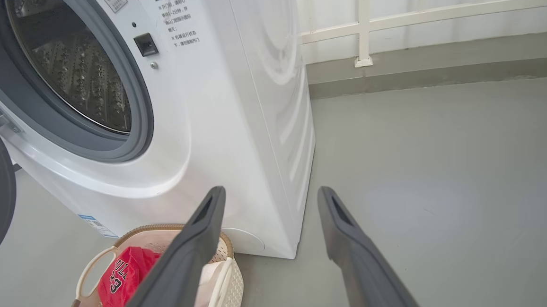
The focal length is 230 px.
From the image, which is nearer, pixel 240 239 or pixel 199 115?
pixel 199 115

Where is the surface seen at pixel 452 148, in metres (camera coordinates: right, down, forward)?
(0.499, -0.014, 0.664)

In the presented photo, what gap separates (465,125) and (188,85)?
81.5 centimetres

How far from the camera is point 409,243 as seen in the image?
0.493 meters

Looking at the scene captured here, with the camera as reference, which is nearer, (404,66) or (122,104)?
(122,104)

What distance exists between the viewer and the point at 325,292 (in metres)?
0.454

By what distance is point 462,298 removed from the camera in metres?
0.397

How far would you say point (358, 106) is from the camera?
935mm

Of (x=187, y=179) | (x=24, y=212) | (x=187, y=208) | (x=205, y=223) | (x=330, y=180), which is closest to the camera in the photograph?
(x=205, y=223)

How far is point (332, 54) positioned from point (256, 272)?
963 mm

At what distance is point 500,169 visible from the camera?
0.574 metres

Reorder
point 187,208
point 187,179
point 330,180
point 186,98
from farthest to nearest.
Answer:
point 330,180, point 187,208, point 187,179, point 186,98

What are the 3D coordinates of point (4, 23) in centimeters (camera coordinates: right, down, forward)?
(-45.5, -22.2, 35.0)

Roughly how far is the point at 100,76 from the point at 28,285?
685 mm

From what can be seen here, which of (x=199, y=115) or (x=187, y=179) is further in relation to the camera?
(x=187, y=179)

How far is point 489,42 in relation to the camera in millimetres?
935

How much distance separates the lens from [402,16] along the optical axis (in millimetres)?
902

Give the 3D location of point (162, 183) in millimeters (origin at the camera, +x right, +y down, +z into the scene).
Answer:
(-217, 58, 445)

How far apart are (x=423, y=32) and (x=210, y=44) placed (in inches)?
44.53

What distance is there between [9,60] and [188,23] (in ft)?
1.379

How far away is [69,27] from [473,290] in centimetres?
99.7

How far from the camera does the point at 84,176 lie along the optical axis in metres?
0.489

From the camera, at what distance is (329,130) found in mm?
860
